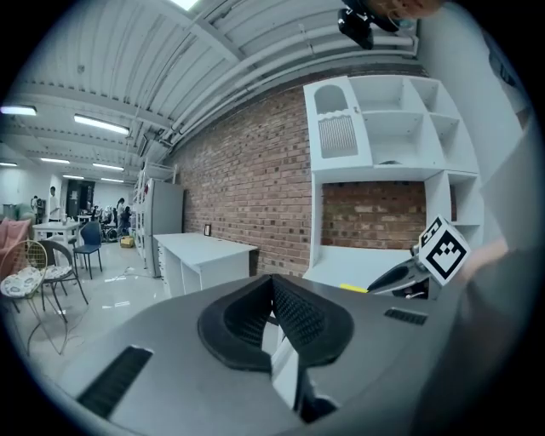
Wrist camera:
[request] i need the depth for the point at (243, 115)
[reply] About 136.5 cm
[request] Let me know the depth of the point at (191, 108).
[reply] About 133.2 cm
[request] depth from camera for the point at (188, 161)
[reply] About 202.2 cm
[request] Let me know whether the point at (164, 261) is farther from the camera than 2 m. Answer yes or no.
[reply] No
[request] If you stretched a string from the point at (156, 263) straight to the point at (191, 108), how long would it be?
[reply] About 233.6 cm
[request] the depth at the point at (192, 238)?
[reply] About 133.5 cm
